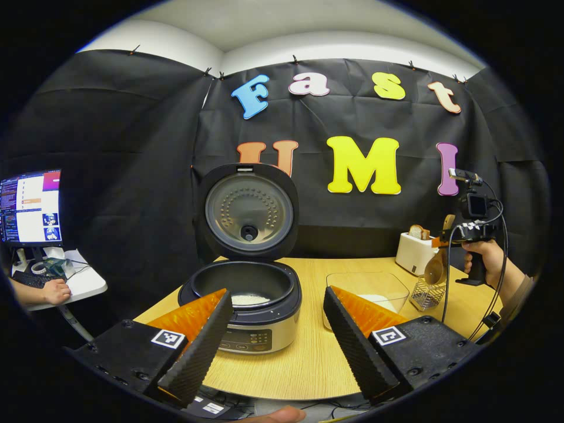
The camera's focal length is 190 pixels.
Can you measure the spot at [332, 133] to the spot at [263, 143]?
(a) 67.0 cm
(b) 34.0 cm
b
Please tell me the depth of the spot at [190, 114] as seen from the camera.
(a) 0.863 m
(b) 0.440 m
a
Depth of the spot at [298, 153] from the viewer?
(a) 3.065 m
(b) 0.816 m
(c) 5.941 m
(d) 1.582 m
b
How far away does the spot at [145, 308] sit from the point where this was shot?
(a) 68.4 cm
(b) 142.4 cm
a
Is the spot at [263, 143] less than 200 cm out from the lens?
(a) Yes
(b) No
a
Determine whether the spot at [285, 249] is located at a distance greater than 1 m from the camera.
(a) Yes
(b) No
b
